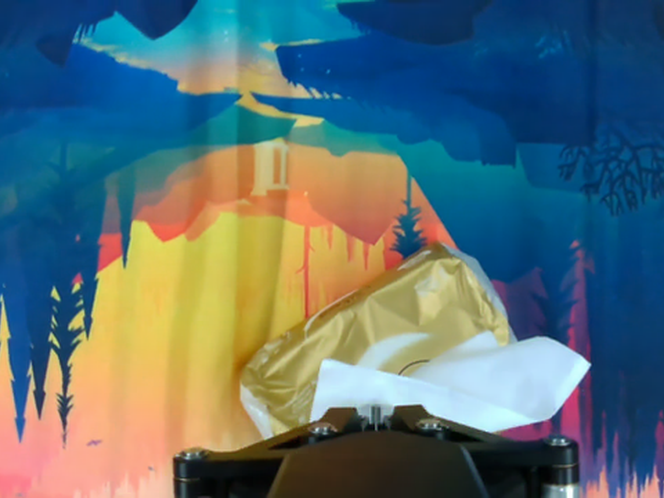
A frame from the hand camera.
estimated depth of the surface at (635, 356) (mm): 347
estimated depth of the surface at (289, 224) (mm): 351
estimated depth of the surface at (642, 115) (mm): 345
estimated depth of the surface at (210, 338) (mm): 351
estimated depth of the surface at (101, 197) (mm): 354
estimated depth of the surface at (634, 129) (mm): 345
